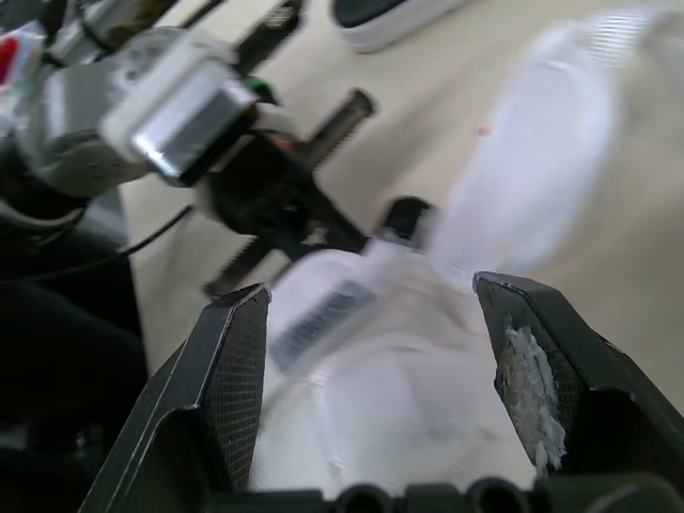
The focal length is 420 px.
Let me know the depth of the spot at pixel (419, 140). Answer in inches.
Close to 10 in.

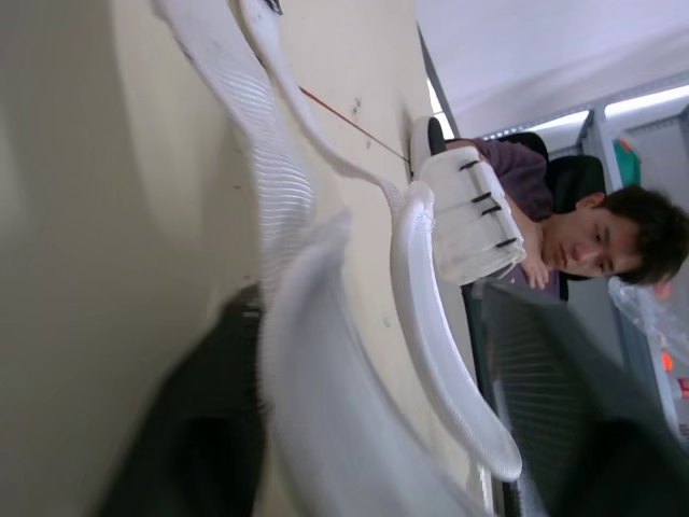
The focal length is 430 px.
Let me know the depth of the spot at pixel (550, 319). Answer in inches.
Close to 3 in.

